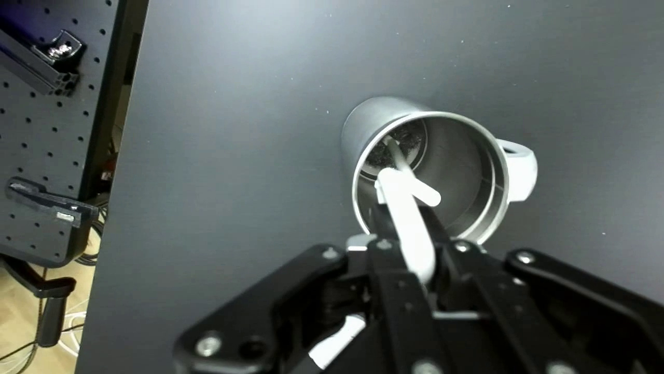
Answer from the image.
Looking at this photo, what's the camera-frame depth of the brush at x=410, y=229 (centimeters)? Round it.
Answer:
14 centimeters
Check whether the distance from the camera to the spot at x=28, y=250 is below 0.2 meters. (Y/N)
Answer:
N
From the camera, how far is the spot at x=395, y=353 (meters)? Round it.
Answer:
0.07 meters
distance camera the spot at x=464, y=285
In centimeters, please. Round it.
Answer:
11 centimeters
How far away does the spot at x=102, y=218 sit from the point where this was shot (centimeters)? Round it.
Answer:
51 centimeters
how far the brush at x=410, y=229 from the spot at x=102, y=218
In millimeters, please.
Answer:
503 millimeters
